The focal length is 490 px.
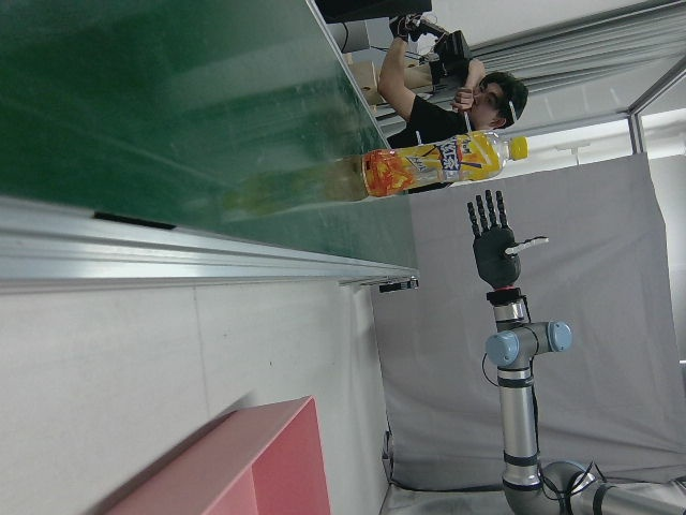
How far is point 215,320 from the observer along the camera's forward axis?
0.632 metres

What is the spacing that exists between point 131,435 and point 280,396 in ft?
1.217

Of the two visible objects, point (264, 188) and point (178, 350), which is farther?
point (178, 350)

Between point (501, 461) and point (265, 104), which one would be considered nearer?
point (265, 104)

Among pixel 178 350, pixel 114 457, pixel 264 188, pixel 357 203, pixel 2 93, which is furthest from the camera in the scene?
pixel 357 203

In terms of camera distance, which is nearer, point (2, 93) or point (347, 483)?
point (2, 93)

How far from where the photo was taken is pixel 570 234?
158.7cm

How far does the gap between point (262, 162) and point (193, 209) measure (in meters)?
0.097

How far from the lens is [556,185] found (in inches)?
63.05

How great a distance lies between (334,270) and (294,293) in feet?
1.651

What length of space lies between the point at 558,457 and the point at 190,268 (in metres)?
1.679

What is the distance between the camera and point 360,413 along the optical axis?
1.323m

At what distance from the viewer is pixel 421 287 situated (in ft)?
5.525

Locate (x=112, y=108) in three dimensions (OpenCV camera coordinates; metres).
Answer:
(-0.078, -0.049, 0.165)

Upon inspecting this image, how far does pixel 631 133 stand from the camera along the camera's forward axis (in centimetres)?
158.0

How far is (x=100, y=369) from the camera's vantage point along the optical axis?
423 mm

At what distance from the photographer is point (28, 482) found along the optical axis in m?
0.341

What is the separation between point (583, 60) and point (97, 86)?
3.053 metres

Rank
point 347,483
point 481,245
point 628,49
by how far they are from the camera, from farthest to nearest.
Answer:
1. point 628,49
2. point 481,245
3. point 347,483

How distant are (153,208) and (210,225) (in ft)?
0.137

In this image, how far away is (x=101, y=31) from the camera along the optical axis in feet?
0.542

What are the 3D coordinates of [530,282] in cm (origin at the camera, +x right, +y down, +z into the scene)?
(60.7, 8.4, 161.5)

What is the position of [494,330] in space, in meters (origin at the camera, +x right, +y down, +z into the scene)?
(0.496, 0.244, 1.630)
